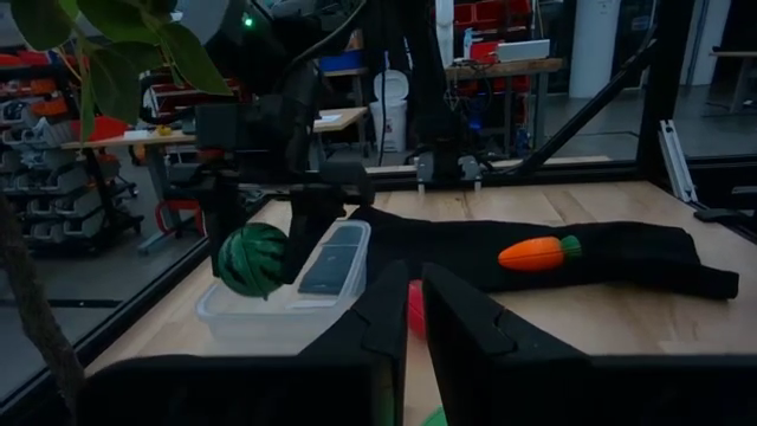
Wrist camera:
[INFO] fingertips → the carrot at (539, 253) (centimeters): 38
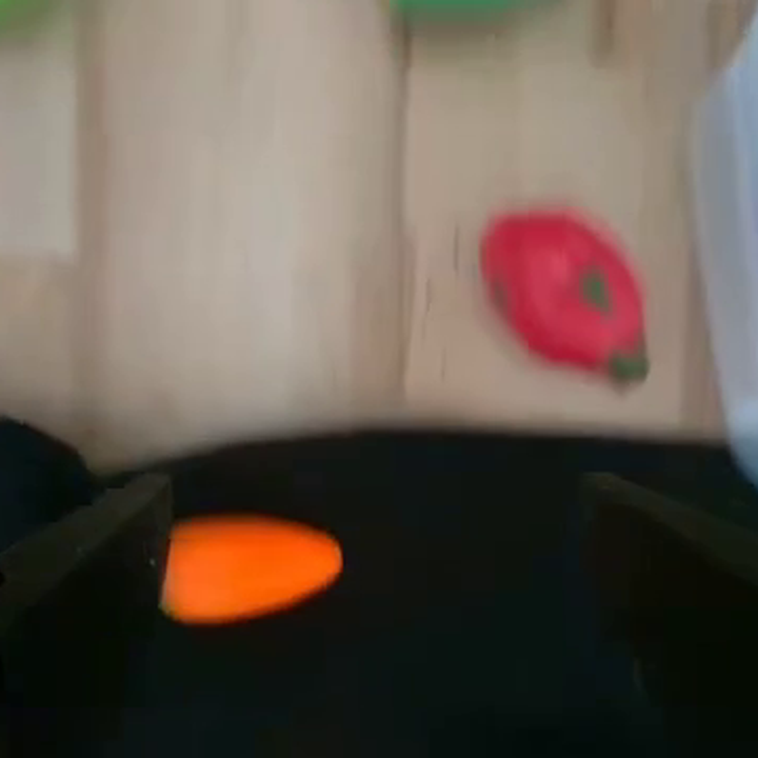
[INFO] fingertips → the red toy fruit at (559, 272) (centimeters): 15
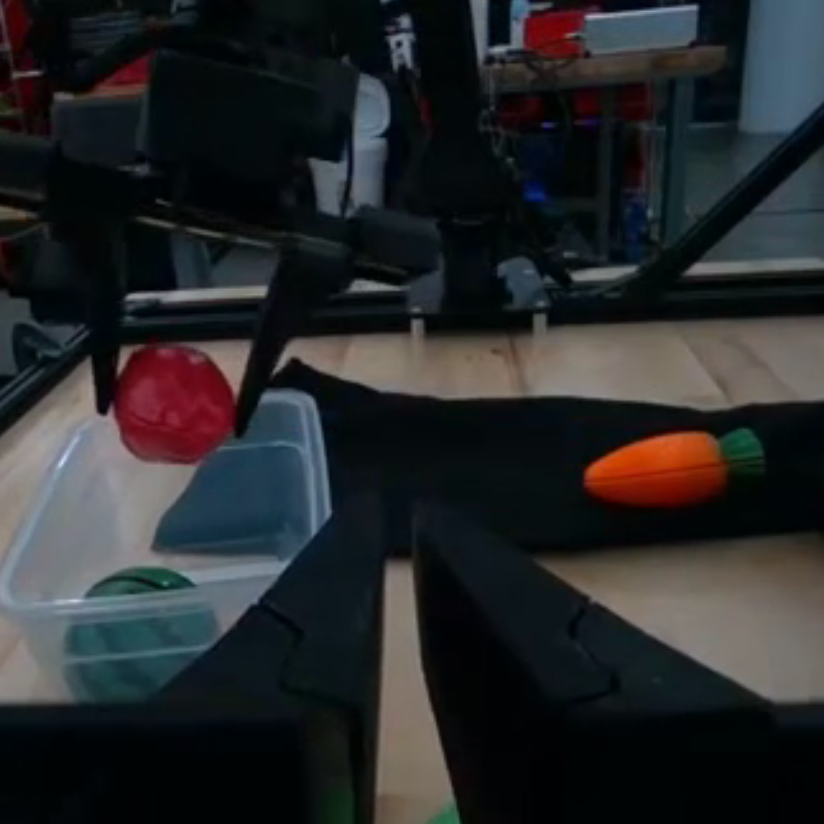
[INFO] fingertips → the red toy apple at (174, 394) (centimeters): 22
